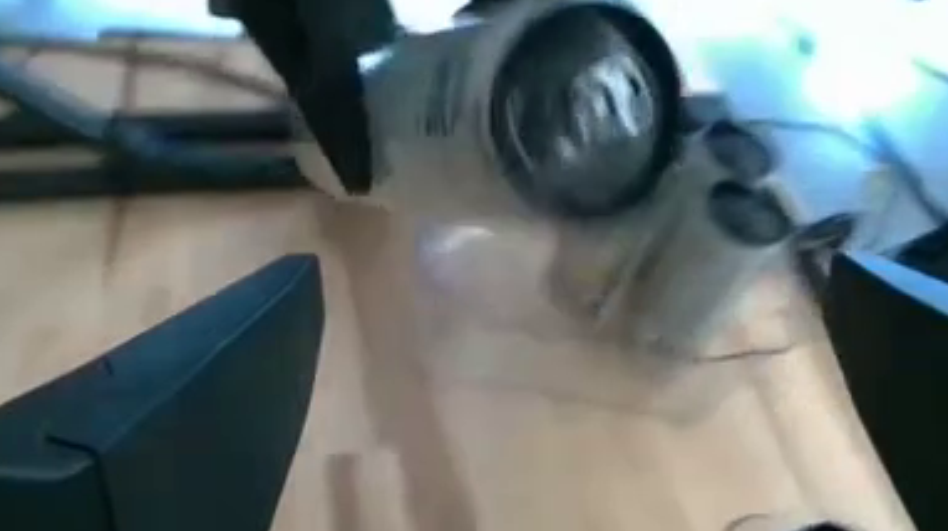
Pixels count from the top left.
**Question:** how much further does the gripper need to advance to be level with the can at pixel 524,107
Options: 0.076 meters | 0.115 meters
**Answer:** 0.076 meters

